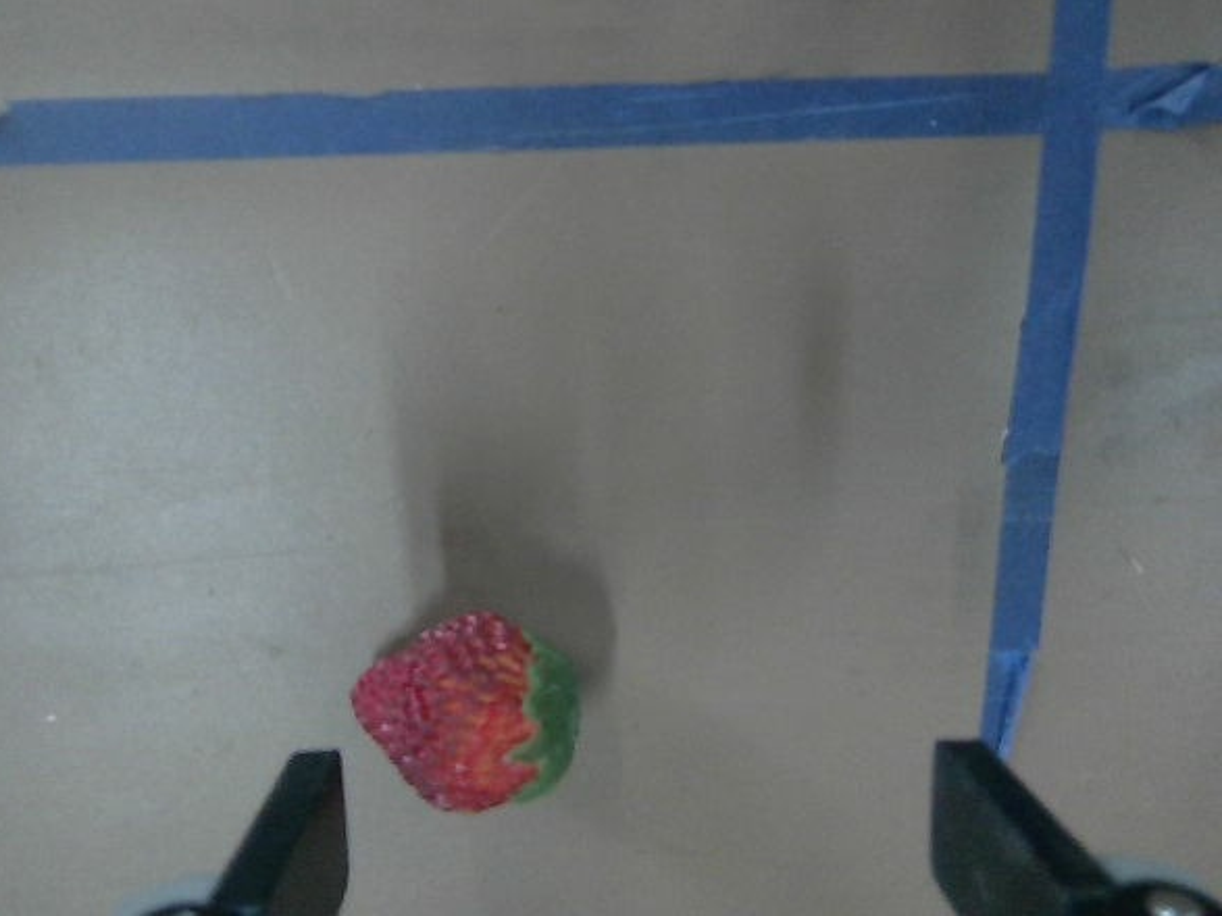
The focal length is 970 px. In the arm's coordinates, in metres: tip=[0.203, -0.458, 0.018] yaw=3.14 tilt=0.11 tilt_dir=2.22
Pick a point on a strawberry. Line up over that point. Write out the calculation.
Strawberry: at (469, 708)
Where the gripper would land: (614, 694)
Gap right in the image ≈ -0.026 m
Gap up in the image ≈ 0.013 m
Image right, in the arm's axes = (cos(yaw), sin(yaw)) = (cos(3.14), sin(3.14)) = (-1.000, 0.002)
Image up, in the arm's axes = (-sin(yaw), cos(yaw)) = (-0.002, -1.000)
Move = gap right × image right + gap up × image up = -0.026 × (-1.000, 0.002) + 0.013 × (-0.002, -1.000) = (0.026, -0.013) m
Target = tip + move = (0.203, -0.458) + (0.026, -0.013) = (0.229, -0.471) m
Length of the move = √(0.026² + (-0.013)²) = 0.029 m
Already lined up (within 0.02 m)? 0.029 ≥ 0.02, so no
